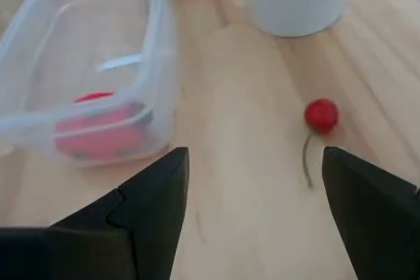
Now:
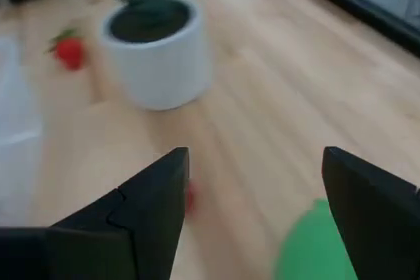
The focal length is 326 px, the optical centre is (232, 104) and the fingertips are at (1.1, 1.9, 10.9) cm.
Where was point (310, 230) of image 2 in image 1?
out of view
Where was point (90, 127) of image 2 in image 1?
[220, 50]
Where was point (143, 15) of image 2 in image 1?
out of view
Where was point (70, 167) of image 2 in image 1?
[206, 85]
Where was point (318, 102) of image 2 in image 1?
out of view
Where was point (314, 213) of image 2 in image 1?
out of view
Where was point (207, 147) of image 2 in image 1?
[344, 75]
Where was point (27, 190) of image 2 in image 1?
[170, 103]
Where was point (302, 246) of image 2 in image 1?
out of view
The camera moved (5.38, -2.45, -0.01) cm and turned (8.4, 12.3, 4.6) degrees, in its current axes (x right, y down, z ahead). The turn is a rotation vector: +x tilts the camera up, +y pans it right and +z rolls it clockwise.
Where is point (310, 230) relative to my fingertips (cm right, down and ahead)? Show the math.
In image 1: out of view, so can't triangulate
Depth by eye ≈ 18.3 cm
Right of the camera = (x - centre x) · depth / focal length = (310 - 232) · 18.3 / 326 = 4.4 cm
Down from the camera = (y - centre y) · depth / focal length = (230 - 104) · 18.3 / 326 = 7.1 cm
Offset = (right, down, depth) - fingertips = (4.4, 7.1, 18.3) - (1.1, 1.9, 10.9) = (3.3, 5.2, 7.4) cm
If I closed now, would that point be between the fingertips? no
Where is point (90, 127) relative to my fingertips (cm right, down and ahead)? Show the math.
In image 1: (220, 50)
Lens distortion: small
Without the rotation = (220, 50) rotated by (-8.4, -12.3, -4.6) degrees = (146, 101)
Disparity in x = 146 - 90 = 56 px
Pixels from centre = 146 - 232 = -86 px
Depth = (focal length · move right - pixels from centre · move ahead) / disparity = (326 · 5.38 - (-86) · (-0.01)) / 56 = (1753.88 - 0.86) / 56 = 1753.02 / 56 = 31.3 cm
Right of the camera = (x - centre x) · depth / focal length = (90 - 232) · 31.3 / 326 = -13.6 cm
Down from the camera = (y - centre y) · depth / focal length = (127 - 104) · 31.3 / 326 = 2.2 cm
Offset = (right, down, depth) - fingertips = (-13.6, 2.2, 31.3) - (1.1, 1.9, 10.9) = (-14.7, 0.3, 20.4) cm
If I closed now, would that point be between the fingertips? no
